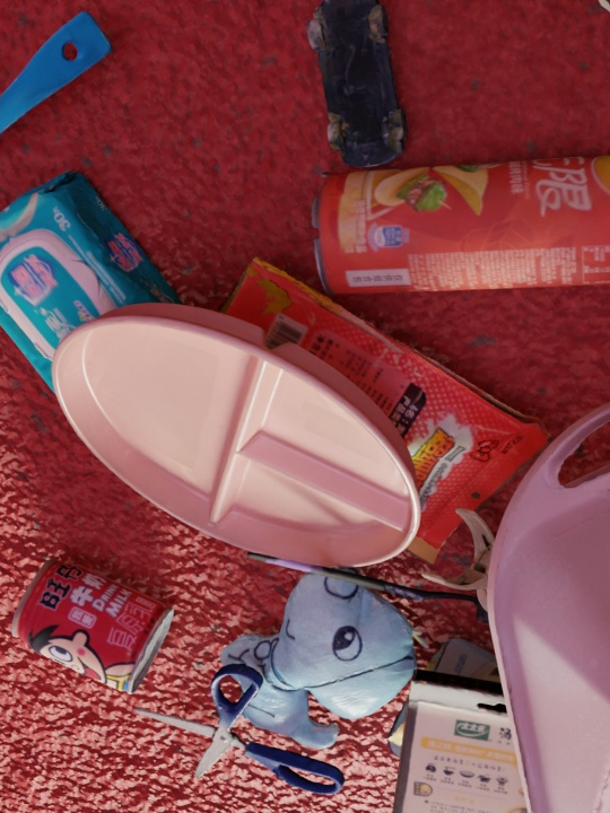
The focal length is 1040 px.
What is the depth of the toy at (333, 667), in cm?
70.8
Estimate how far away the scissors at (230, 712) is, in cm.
74.4
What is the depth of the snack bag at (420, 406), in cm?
62.7
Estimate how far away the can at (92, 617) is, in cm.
72.5
